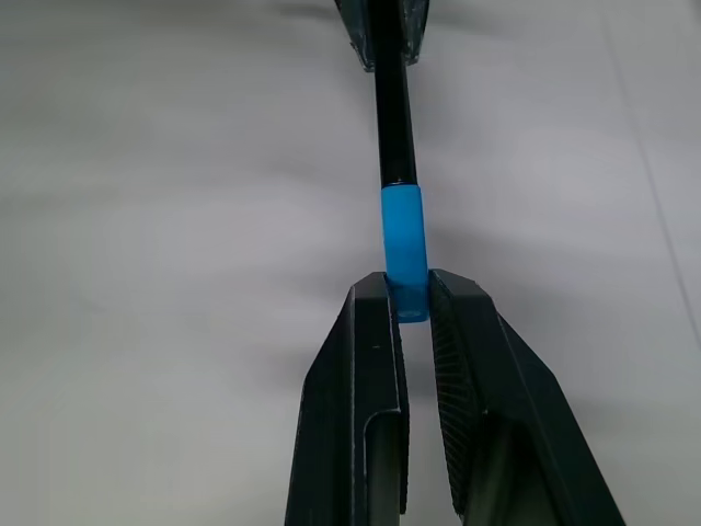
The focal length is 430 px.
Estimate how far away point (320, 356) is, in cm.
7.1
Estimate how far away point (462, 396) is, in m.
0.067
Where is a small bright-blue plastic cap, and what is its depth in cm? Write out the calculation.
Location: (400, 248)
Opposite edges: (400, 185), (411, 322)
Size in the image = sqrt((411 - 400)^2 + (322 - 185)^2) = 137 px
Real size ≈ 3.2 cm
Depth = focal length * real size / size in the image = 430 * 3.2 / 137 = 10.0 cm
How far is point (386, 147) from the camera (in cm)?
11.0
